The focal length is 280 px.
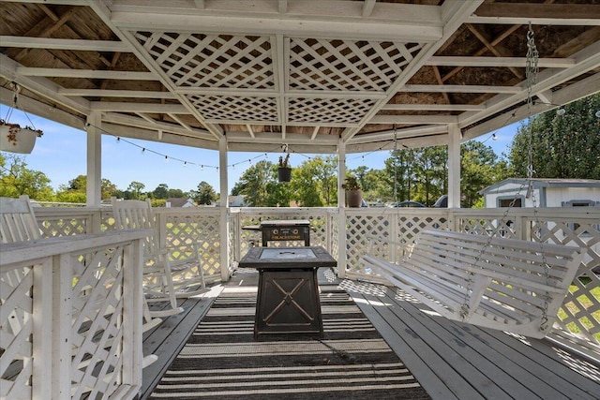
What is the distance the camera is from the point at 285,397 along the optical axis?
1.62m

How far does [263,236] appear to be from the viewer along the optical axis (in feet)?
14.9

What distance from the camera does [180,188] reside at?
74.1 feet

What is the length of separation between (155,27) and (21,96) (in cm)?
251

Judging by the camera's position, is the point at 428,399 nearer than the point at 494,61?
Yes

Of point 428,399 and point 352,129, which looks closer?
point 428,399

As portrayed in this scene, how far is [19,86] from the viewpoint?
2.82 meters

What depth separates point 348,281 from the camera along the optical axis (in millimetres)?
4156

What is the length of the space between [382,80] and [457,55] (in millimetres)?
968

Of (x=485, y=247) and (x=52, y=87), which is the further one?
(x=52, y=87)

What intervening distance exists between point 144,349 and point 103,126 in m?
3.55

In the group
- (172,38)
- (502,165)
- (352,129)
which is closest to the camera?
(172,38)

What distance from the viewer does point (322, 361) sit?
6.54 feet

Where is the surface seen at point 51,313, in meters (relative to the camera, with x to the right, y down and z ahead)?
(-0.92, 0.42, 1.05)

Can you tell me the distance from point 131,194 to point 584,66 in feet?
59.6

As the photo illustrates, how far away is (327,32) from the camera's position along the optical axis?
72.2 inches

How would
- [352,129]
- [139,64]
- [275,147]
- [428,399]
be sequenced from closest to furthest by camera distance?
1. [428,399]
2. [139,64]
3. [352,129]
4. [275,147]

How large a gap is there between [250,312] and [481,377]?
6.54 ft

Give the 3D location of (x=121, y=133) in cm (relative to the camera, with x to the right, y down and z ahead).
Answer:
(-273, -102, 433)

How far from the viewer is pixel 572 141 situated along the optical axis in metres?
10.8

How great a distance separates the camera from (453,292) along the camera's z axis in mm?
1945

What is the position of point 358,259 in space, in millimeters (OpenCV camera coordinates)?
(919, 941, 4445)

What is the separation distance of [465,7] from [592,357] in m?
2.56
